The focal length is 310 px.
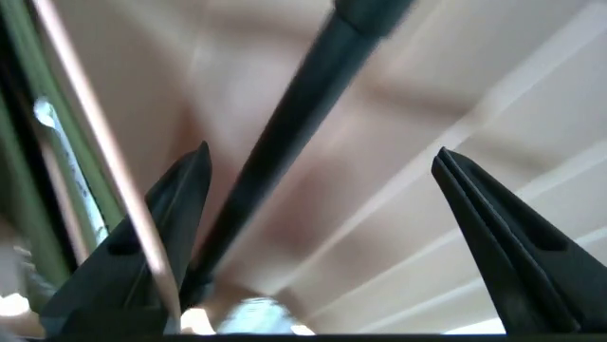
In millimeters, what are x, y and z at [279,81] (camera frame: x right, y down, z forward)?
(-28, -110, 373)

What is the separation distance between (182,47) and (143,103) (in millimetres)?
96

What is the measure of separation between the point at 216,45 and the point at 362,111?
0.634 ft

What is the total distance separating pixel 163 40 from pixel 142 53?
0.029 metres

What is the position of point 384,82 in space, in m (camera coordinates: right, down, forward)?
(0.096, -0.106, 0.363)

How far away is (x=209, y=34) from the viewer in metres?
0.348

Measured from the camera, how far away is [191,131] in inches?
17.42

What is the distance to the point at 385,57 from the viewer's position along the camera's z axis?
0.337m

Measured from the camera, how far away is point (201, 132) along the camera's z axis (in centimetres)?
44.1

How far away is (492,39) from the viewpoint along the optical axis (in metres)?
0.311

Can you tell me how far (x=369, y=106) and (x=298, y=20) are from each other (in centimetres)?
13.7

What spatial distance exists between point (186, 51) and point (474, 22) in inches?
12.25

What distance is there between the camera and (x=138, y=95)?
387 millimetres

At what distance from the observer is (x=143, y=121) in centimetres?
41.5

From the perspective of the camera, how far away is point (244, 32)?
0.341 metres

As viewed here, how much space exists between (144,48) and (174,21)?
4.7 centimetres

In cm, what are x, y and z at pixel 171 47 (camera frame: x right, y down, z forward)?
(-15.1, -14.3, 35.4)

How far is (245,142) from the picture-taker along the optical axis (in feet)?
1.463
